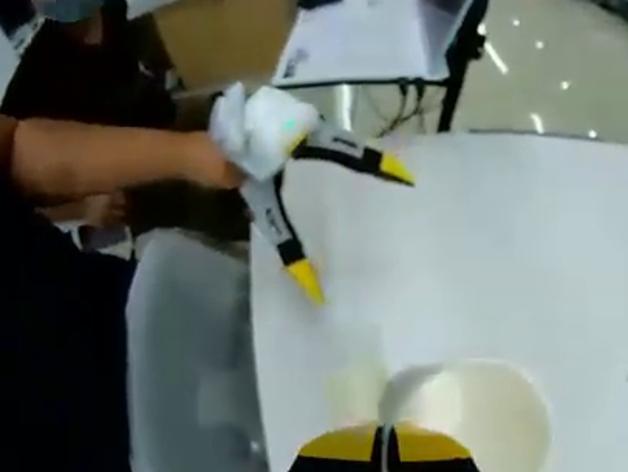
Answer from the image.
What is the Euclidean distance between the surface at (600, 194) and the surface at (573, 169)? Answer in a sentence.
In the real scene, the surface at (600, 194) and the surface at (573, 169) are separated by 7.8 cm, point to point.
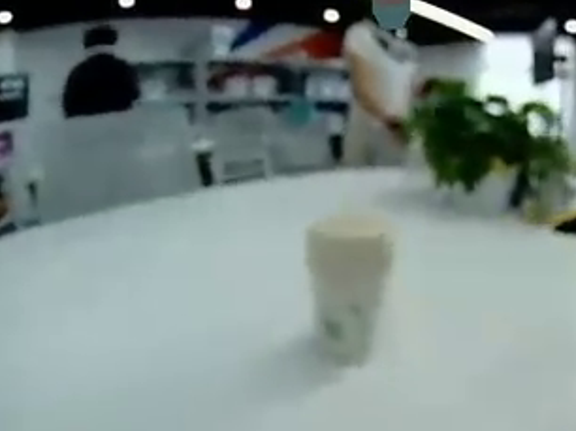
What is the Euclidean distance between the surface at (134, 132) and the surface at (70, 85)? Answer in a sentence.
In the real scene, the surface at (134, 132) and the surface at (70, 85) are separated by 140.9 cm, point to point.
